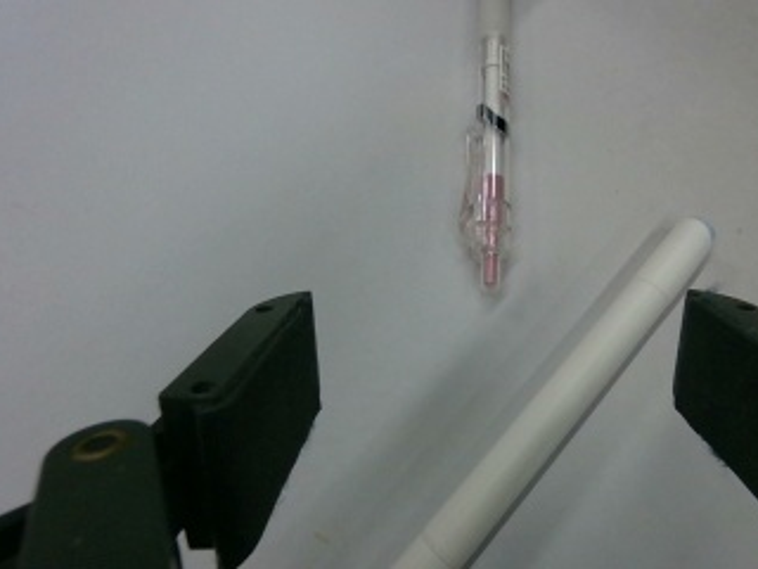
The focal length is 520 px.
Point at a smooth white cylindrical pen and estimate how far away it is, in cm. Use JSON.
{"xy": [455, 534], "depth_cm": 12.5}
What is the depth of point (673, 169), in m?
0.172
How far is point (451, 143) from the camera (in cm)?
17.9
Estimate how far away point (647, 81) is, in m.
0.186
